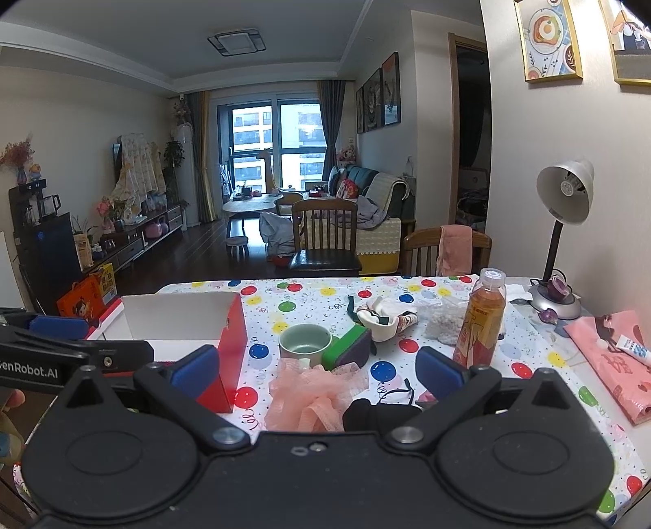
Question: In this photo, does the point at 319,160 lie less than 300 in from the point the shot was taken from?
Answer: yes

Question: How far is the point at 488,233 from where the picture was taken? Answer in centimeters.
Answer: 123.6 cm

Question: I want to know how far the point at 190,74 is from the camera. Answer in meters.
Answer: 3.520 m

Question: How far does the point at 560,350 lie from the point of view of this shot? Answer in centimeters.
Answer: 48.1 cm

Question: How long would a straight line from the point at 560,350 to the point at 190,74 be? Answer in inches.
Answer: 199.9 in

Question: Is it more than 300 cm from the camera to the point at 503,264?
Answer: no

